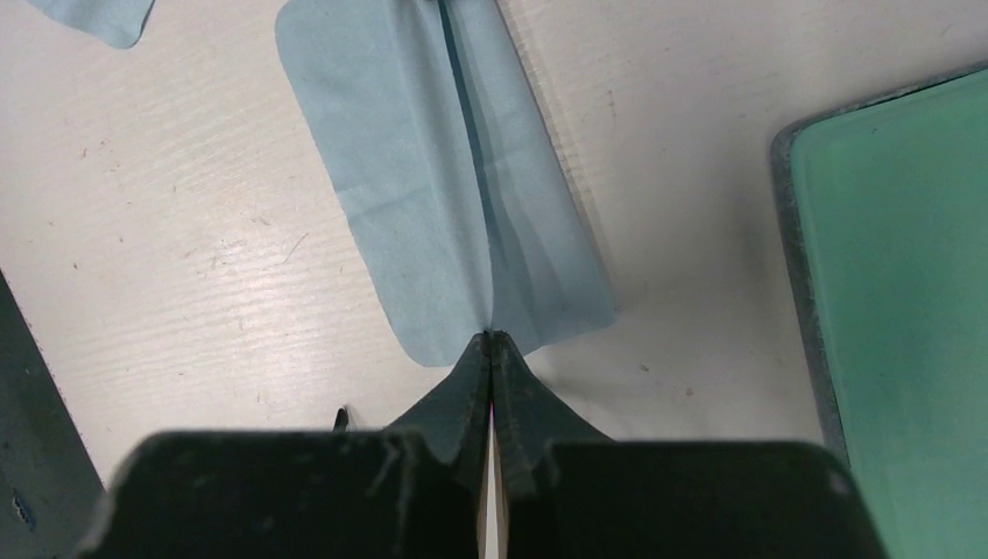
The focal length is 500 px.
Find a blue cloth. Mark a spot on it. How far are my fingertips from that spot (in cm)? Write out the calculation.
Where the fingertips would meet: at (486, 340), depth ≈ 14.9 cm
Blue cloth: at (409, 84), depth ≈ 16.0 cm
Forward = object depth - fingertip depth = 16.0 - 14.9 = 1.1 cm
Right of the fingertips ≈ -2.5 cm
Down from the fingertips ≈ -8.0 cm
Distance = sqrt(forward^2 + right^2 + down^2) = sqrt(1.1^2 + (-2.5)^2 + (-8.0)^2) = 8.5 cm
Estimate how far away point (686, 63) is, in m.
0.146
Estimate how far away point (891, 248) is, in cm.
14.4
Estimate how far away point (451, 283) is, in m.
0.176
